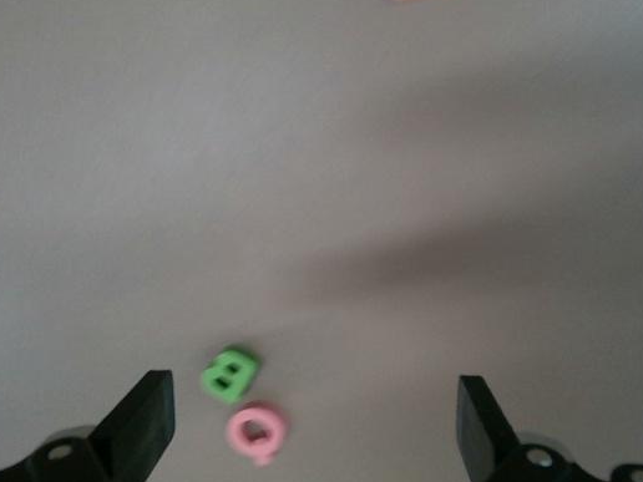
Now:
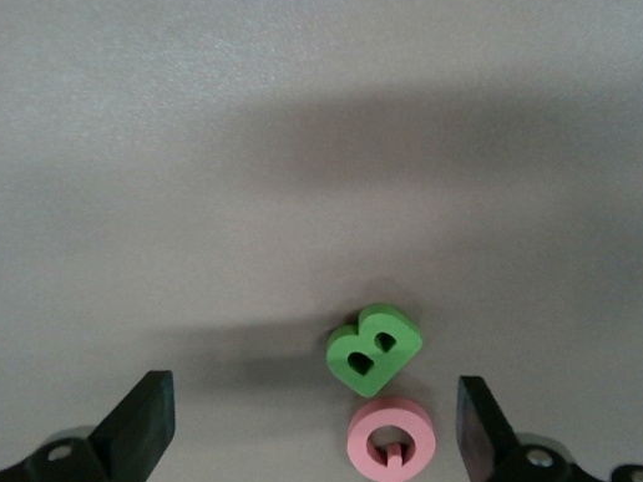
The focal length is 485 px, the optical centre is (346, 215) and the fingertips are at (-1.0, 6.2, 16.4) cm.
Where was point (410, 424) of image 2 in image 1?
[262, 418]
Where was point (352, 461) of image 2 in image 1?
[229, 444]
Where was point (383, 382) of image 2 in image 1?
[238, 394]
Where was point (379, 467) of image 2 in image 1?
[250, 448]
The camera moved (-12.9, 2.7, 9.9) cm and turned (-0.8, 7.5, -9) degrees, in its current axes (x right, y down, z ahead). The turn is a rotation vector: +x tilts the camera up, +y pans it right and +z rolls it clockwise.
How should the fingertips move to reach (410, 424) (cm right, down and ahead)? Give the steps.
In image 1: (262, 418)
Lens distortion: small
Without the rotation = (262, 418) rotated by (0.8, -7.5, 9) degrees = (164, 396)
Parallax in x = 164 - 410 = -246 px
Pixels from centre = 164 - 346 = -182 px
Depth = (focal length × move right - pixels from centre × move ahead) / parallax = (485 × (-12.9) - (-182) × 9.9) / (-246) = (-6256.5 - (-1801.8)) / (-246) = -4454.7 / (-246) = 18.1 cm
Right of the camera = (x - centre x) × depth / focal length = (410 - 346) × 18.1 / 485 = 2.4 cm
Down from the camera = (y - centre y) × depth / focal length = (424 - 215) × 18.1 / 485 = 7.8 cm
From the fingertips = (right, down, depth) - fingertips = (2.4, 7.8, 18.1) - (-1.0, 6.2, 16.4) = (3.4, 1.6, 1.7) cm
Between the fingers? no
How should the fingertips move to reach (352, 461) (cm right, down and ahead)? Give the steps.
In image 1: (229, 444)
Lens distortion: small
Without the rotation = (229, 444) rotated by (0.8, -7.5, 9) degrees = (124, 419)
Parallax in x = 124 - 352 = -228 px
Pixels from centre = 124 - 346 = -222 px
Depth = (focal length × move right - pixels from centre × move ahead) / parallax = (485 × (-12.9) - (-222) × 9.9) / (-228) = (-6256.5 - (-2197.8)) / (-228) = -4058.7 / (-228) = 17.8 cm
Right of the camera = (x - centre x) × depth / focal length = (352 - 346) × 17.8 / 485 = 0.2 cm
Down from the camera = (y - centre y) × depth / focal length = (461 - 215) × 17.8 / 485 = 9.0 cm
From the fingertips = (right, down, depth) - fingertips = (0.2, 9.0, 17.8) - (-1.0, 6.2, 16.4) = (1.2, 2.8, 1.4) cm
Between the fingers? no
